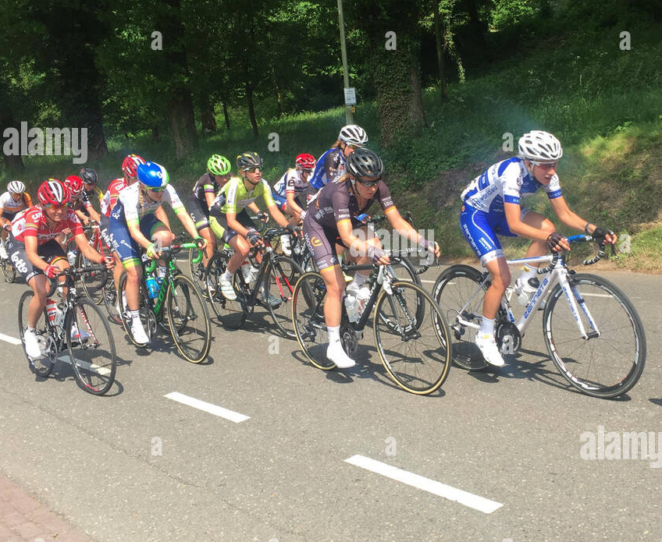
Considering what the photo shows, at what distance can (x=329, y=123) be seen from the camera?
24.7 meters

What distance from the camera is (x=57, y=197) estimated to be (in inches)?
321

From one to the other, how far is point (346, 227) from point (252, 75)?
22.6 m

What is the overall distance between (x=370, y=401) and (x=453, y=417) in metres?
0.88

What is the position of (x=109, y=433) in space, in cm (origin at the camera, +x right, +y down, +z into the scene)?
(-179, 133, 625)

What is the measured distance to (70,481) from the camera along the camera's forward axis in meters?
5.33

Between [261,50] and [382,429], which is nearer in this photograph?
[382,429]

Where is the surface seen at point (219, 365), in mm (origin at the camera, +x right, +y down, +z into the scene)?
(-1162, 996, 7996)

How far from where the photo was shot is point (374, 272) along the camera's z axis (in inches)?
266

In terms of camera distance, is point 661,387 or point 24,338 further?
point 24,338

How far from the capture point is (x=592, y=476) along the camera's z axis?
4510 mm

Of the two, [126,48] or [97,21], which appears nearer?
[126,48]

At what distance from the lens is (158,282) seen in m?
8.71

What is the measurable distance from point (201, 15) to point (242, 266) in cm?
1803

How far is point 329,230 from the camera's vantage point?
23.3 feet

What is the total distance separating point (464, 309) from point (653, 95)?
10.0m

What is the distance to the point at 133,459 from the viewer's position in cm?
563

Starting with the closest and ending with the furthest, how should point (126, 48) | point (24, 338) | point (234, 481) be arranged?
1. point (234, 481)
2. point (24, 338)
3. point (126, 48)

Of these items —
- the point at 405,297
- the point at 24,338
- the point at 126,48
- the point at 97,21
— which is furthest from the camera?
the point at 97,21

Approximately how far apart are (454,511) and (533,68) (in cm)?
2375

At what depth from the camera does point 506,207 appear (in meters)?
6.08

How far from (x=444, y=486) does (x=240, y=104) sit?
94.8ft

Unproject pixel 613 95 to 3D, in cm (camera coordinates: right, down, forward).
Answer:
(610, -379, 1576)
